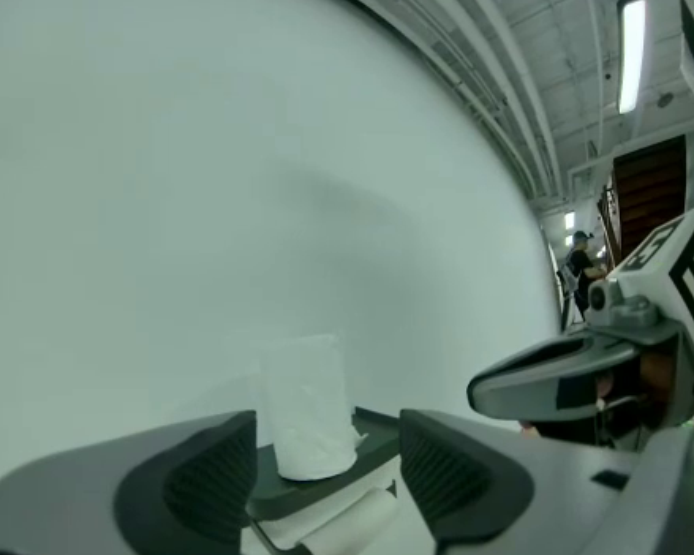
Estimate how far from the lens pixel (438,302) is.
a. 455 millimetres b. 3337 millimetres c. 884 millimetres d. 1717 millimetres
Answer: a
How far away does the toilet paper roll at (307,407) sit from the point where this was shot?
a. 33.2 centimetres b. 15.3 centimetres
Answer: b
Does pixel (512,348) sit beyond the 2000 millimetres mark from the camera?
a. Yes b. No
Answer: b
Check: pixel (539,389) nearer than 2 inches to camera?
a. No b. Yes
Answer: a
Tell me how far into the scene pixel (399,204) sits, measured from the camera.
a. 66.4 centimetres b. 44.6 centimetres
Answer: b
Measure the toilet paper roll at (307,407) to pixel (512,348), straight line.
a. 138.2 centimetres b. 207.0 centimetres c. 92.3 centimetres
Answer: c
